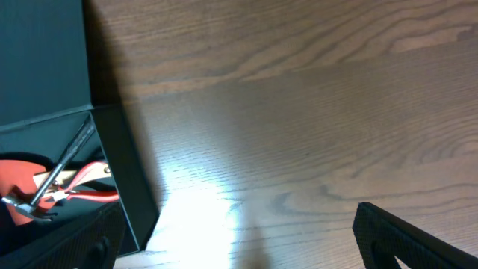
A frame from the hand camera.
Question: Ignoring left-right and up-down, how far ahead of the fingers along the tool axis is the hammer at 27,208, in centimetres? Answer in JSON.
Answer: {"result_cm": 18.3}

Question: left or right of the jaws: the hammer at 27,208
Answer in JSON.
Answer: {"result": "left"}

